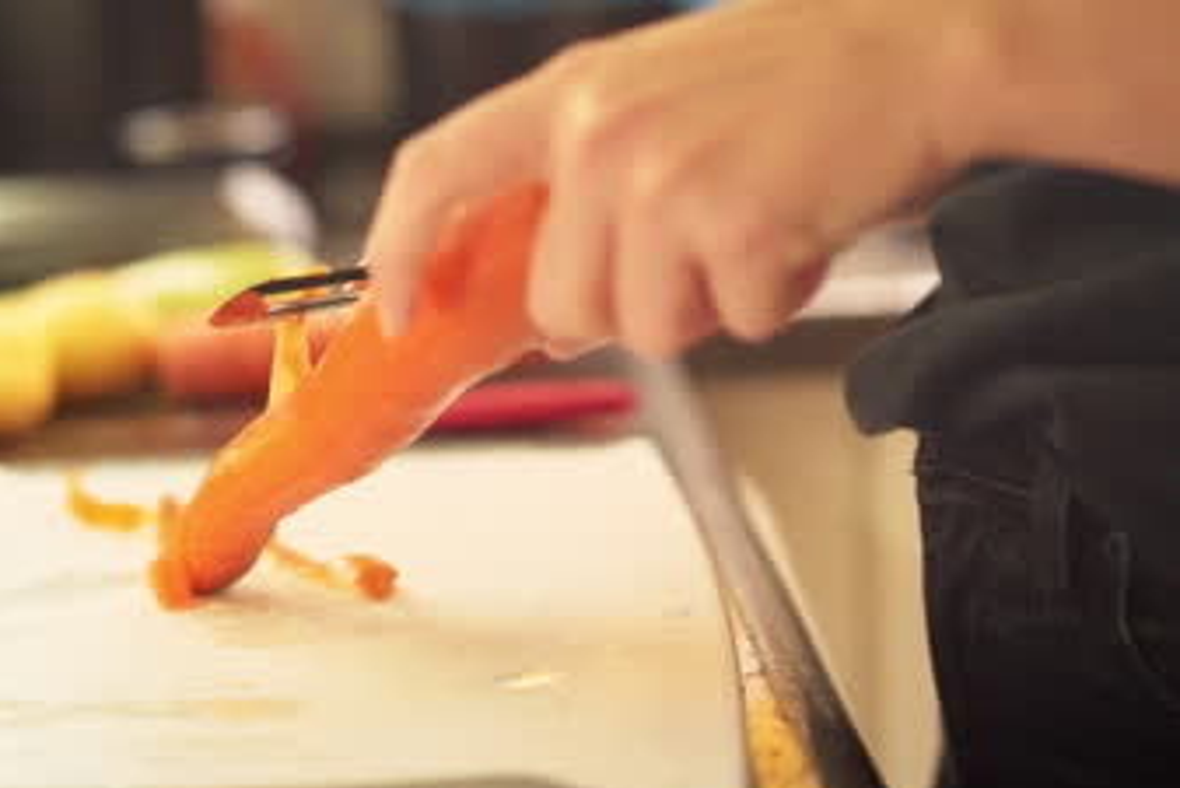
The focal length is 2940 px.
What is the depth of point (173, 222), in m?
1.625
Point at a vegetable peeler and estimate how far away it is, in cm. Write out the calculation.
Pixel: (292, 295)
Edges: (208, 320), (369, 278)
Size in the image = √((369 - 208)² + (320 - 278)²) = 166 px
Physical size ≈ 5.2 cm
Depth = focal length × physical size / size in the image = 2940 × 5.2 / 166 = 92.1 cm
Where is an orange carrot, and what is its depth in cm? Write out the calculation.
Pixel: (365, 394)
Edges: (169, 579), (544, 201)
Size in the image = √((544 - 169)² + (579 - 201)²) = 532 px
Physical size ≈ 16.3 cm
Depth = focal length × physical size / size in the image = 2940 × 16.3 / 532 = 90.1 cm
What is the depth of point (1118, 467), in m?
0.842
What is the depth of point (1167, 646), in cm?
86.5
